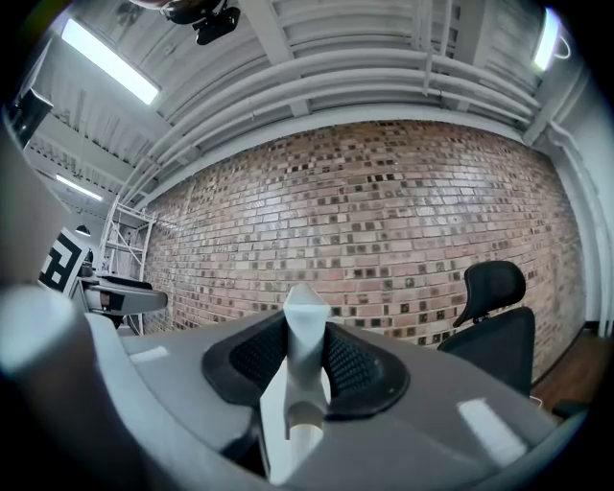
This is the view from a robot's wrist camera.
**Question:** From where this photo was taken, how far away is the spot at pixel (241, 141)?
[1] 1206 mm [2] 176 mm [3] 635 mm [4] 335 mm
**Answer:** [1] 1206 mm

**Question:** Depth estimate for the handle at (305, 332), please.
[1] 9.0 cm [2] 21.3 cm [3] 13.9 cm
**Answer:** [1] 9.0 cm

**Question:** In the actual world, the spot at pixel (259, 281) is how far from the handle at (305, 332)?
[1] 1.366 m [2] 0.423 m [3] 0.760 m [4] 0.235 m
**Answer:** [3] 0.760 m

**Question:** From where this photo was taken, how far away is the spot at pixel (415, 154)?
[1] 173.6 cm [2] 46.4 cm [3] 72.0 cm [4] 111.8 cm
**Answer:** [3] 72.0 cm

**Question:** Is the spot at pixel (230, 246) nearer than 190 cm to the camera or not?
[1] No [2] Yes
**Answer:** [2] Yes

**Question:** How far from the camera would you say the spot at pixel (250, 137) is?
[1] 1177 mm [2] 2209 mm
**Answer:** [1] 1177 mm

